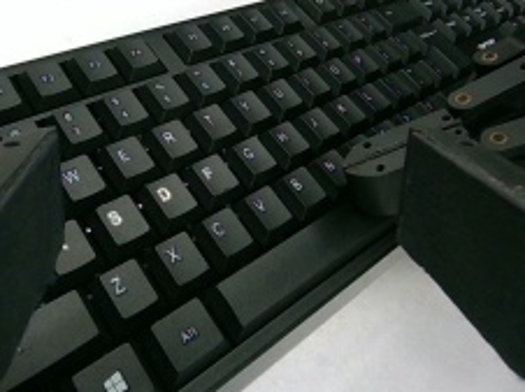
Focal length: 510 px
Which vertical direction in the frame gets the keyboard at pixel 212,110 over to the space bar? down
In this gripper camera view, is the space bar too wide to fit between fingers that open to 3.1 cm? nope
